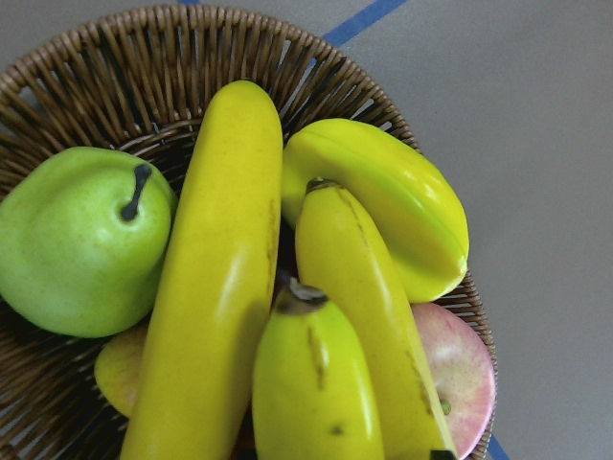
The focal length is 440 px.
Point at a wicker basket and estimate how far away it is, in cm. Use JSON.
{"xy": [126, 81], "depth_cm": 20.0}
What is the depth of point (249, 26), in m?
0.203
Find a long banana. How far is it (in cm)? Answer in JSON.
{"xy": [212, 309], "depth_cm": 14.2}
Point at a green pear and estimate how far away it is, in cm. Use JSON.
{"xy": [86, 222], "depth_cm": 14.3}
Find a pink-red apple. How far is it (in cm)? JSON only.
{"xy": [458, 355], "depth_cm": 20.1}
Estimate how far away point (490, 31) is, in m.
0.292
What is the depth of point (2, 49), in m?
0.200
